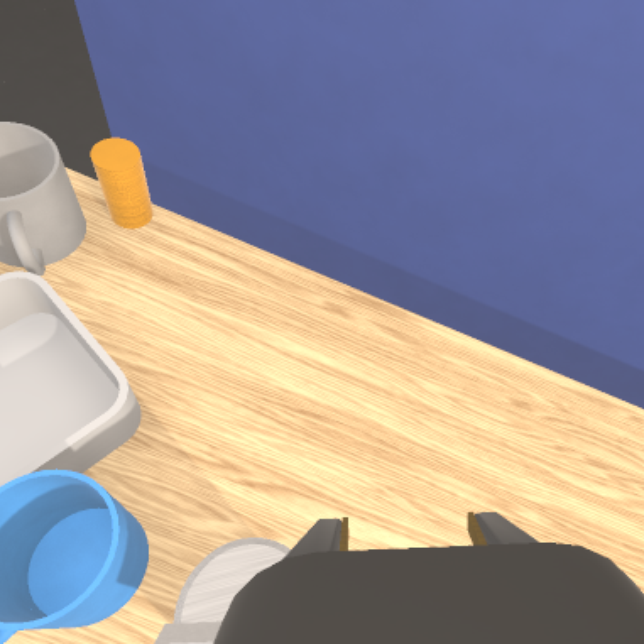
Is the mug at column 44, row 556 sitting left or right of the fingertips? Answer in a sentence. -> It's left for the mug at column 44, row 556.
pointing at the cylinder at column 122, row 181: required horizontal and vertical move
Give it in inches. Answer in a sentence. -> Shift it 8.5 in left and 5.6 in up.
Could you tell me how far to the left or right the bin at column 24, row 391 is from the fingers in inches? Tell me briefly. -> 10.7 in left, roughly.
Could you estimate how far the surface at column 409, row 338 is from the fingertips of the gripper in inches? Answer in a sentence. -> Distance is 14.2 in.
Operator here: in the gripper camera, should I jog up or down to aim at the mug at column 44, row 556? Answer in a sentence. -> I'd say down.
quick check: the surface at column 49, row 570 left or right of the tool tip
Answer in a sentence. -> Pretty sure it's left.
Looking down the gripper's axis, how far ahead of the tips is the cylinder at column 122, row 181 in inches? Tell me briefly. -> Roughly 12.6 in ahead of the tips.
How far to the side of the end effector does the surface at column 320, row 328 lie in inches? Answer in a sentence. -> It comes to 2.1 in left.
